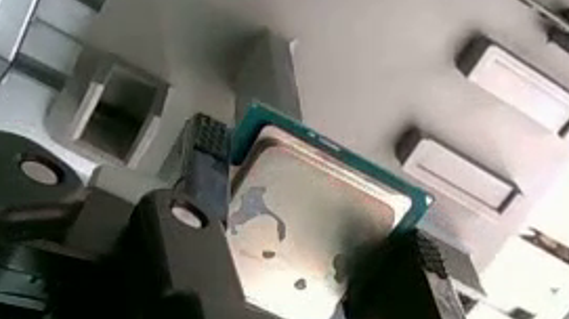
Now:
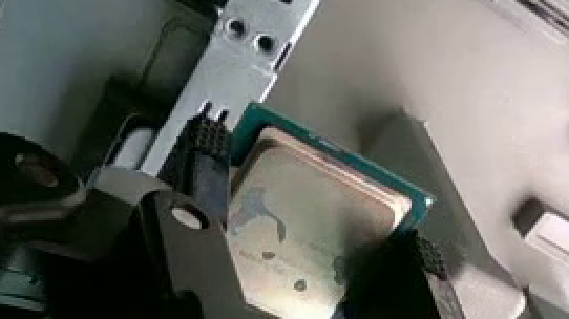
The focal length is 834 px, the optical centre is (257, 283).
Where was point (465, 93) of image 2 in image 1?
[331, 11]
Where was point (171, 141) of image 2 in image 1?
out of view
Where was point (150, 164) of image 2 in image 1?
out of view
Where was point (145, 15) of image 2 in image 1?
out of view
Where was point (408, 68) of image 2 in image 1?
out of view
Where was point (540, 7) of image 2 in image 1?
out of view
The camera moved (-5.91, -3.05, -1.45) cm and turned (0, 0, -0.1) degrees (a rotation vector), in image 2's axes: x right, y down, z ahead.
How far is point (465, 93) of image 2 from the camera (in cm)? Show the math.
Same point in image 1: (331, 11)
Lens distortion: small
With the camera's turn undone = (331, 11) rotated by (0, 0, 0.1) degrees = (331, 11)
Shift in x = 331 - 465 = -134 px
Pixels from centre = 331 - 257 = 74 px
Depth = (focal length * move right - pixels from centre * move ahead) / shift = (834 * (-5.91) - 74 * (-1.45)) / (-134) = (-4928.94 - (-107.3)) / (-134) = -4821.64 / (-134) = 36.0 cm
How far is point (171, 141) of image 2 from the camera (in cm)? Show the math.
Same point in image 1: out of view, so can't triangulate
Depth ≈ 19.0 cm
